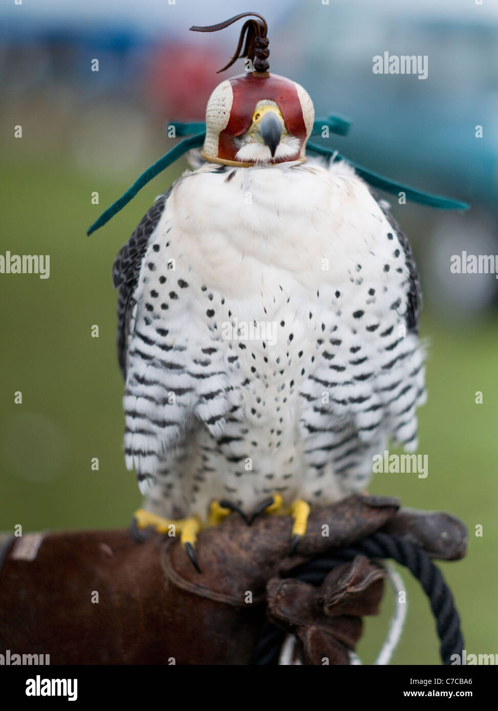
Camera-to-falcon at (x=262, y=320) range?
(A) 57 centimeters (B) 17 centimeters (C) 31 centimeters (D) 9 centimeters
A
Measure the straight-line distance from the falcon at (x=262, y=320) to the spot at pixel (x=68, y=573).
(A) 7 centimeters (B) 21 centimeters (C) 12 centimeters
B
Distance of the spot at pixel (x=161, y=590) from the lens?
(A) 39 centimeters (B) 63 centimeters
B
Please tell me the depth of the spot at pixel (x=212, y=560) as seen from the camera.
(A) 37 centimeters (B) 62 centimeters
B
